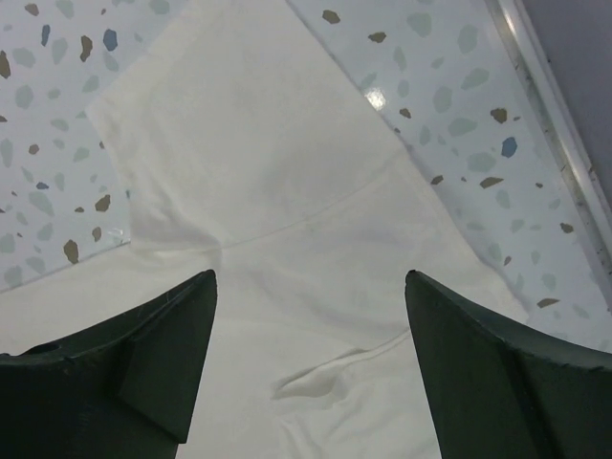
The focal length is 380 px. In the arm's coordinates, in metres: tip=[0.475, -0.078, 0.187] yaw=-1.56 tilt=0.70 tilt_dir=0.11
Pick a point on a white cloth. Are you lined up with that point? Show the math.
White cloth: at (250, 152)
Spot straight below the gripper: (329, 219)
Error right in the image ≈ -0.066 m
Error up in the image ≈ 0.055 m
Image right, in the arm's axes = (cos(yaw), sin(yaw)) = (cos(-1.56), sin(-1.56)) = (0.011, -1.000)
Image up, in the arm's axes = (-sin(yaw), cos(yaw)) = (1.000, 0.011)
Move = error right × image right + error up × image up = -0.066 × (0.011, -1.000) + 0.055 × (1.000, 0.011) = (0.054, 0.067) m
Target = tip + move = (0.475, -0.078) + (0.054, 0.067) = (0.529, -0.011) m
Distance to move = √(0.054² + 0.067²) = 0.086 m
Lined up (within 0.02 m)? 0.086 ≥ 0.02, so no
